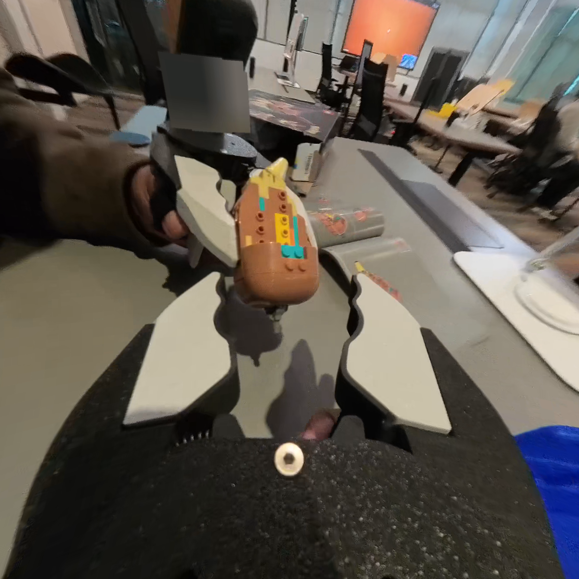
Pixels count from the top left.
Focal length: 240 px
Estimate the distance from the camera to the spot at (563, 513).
approximately 16.4 cm
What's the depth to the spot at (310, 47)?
approximately 484.7 cm
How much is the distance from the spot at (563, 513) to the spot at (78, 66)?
approximately 74.9 cm
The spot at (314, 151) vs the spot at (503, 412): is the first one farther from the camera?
yes
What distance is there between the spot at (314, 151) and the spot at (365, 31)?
approximately 590.0 cm
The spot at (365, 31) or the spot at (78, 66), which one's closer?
the spot at (78, 66)
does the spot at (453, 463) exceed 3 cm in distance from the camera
yes
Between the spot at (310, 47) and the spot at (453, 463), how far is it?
approximately 683.8 cm
